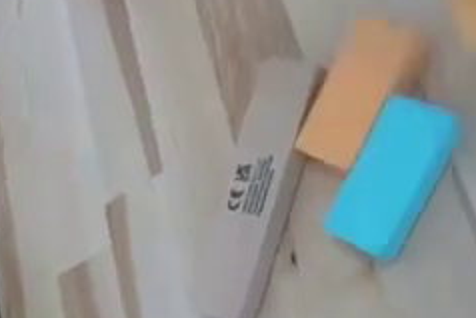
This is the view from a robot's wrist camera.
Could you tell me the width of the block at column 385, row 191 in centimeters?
3.1
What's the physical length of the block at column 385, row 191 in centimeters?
6.1
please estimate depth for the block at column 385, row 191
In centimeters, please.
25.4
